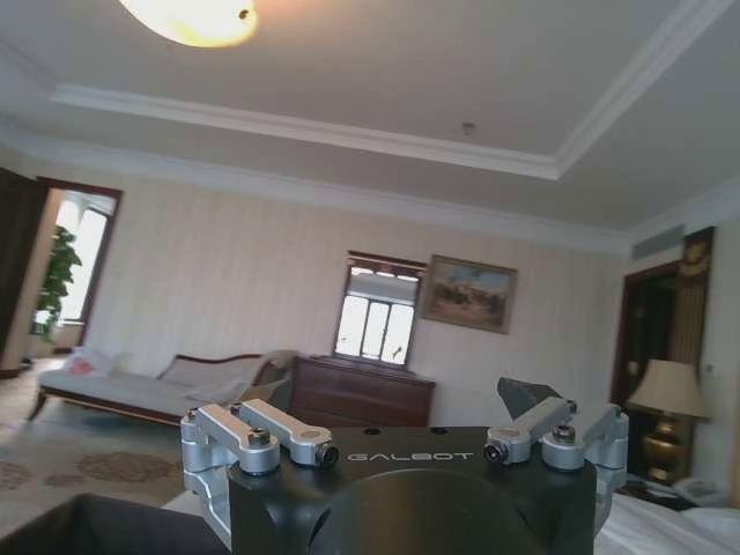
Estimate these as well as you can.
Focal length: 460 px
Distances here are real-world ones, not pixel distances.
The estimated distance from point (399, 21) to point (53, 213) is 14 ft.
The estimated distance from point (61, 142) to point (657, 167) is 17 ft.
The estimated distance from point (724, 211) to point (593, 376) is 6 ft.
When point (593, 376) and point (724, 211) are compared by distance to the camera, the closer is point (724, 211).
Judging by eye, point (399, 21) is 7 ft from the camera.
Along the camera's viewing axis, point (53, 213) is 15 ft out.
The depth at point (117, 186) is 15 ft.
